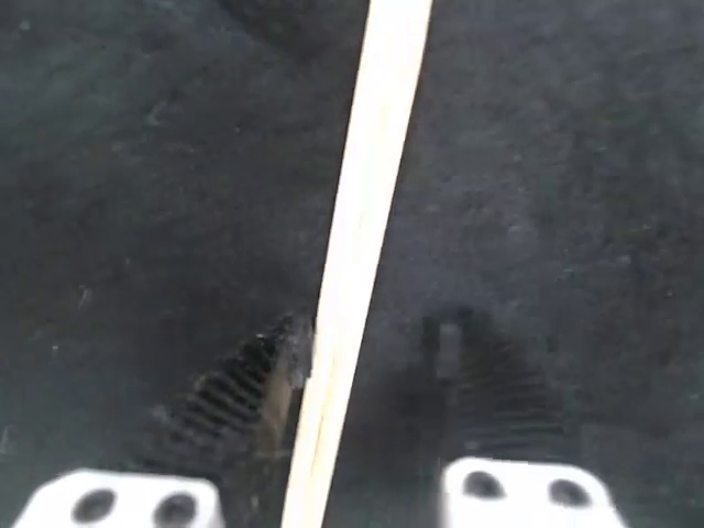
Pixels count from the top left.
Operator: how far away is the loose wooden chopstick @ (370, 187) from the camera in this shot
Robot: around 4.1 inches
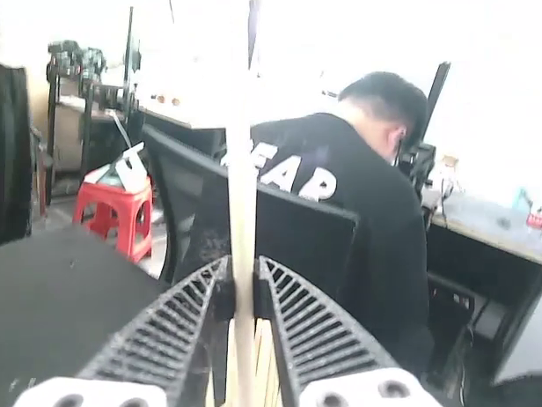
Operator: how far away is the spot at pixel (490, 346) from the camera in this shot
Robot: around 69.2 inches
